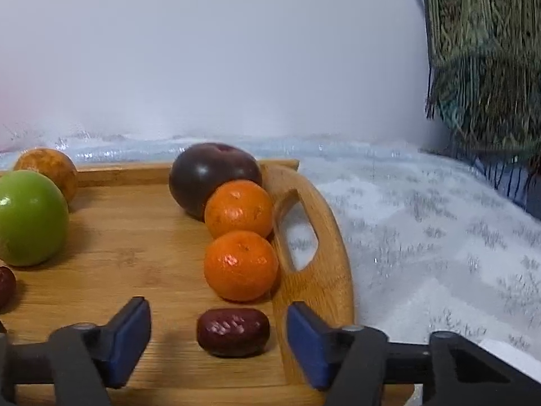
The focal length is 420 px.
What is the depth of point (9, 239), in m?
0.22
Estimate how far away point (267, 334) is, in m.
0.17
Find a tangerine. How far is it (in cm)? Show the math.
Pixel: (242, 262)
Edges: (203, 266), (278, 266)
Apparent size = 278 - 203 = 75 px
True size ~ 3.7 cm
Depth = focal length * true size / apparent size = 420 * 3.7 / 75 = 20.7 cm
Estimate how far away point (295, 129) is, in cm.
68.8
